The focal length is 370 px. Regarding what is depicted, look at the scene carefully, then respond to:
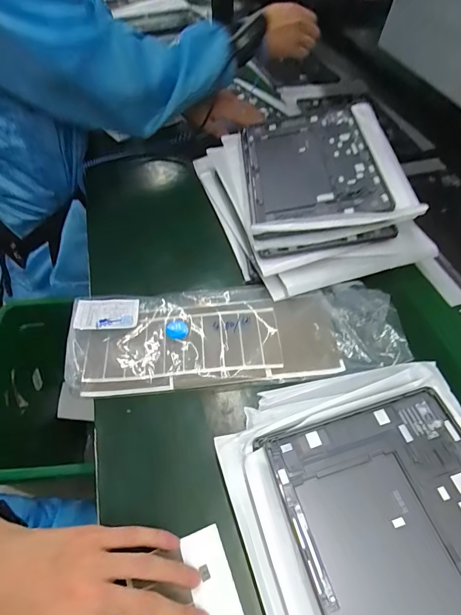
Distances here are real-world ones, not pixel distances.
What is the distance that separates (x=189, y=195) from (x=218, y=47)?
0.221 meters

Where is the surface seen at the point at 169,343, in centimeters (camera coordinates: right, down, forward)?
(-6.7, 4.0, 41.5)

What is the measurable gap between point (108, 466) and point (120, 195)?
19.14 inches

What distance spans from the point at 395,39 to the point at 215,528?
0.958 metres

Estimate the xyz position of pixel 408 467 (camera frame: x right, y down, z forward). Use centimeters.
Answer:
(14.9, 13.4, 31.3)

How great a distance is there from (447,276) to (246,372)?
0.287 metres

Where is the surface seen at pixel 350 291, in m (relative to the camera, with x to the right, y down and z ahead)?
(0.145, -0.019, 0.452)

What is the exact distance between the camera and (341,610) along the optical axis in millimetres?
262

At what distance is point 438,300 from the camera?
457mm

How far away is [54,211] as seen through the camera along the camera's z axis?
2.207 ft

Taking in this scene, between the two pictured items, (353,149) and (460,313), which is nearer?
(460,313)

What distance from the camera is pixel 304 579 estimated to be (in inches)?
10.68

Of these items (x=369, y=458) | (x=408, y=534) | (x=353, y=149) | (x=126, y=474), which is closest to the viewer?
(x=408, y=534)

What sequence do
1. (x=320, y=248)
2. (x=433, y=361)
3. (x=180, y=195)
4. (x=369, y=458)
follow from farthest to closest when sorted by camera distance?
(x=180, y=195)
(x=320, y=248)
(x=433, y=361)
(x=369, y=458)

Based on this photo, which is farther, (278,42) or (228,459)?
(278,42)

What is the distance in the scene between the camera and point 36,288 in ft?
2.665

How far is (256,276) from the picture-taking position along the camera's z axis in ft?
1.553

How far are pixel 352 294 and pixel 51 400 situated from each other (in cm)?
65.2

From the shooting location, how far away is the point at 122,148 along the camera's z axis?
0.681 m

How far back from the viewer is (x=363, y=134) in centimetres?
54.7

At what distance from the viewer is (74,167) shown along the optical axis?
655 mm

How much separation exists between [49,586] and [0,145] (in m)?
0.580

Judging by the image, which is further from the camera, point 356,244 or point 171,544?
point 356,244
